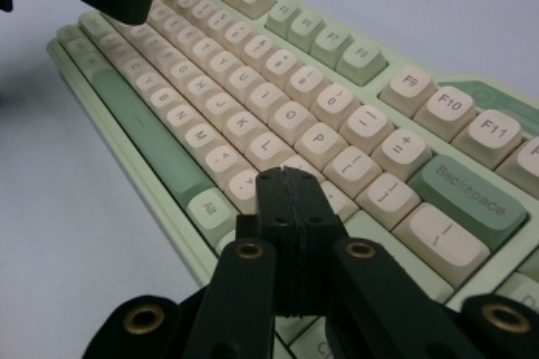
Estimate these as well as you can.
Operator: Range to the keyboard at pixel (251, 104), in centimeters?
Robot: Estimated at 17.0 centimeters.
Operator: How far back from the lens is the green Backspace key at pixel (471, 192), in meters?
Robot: Close to 0.119 meters.
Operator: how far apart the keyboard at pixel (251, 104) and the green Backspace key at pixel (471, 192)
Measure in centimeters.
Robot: Straight line: 10.3 centimeters.
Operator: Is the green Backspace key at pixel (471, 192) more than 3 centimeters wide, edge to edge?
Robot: No.
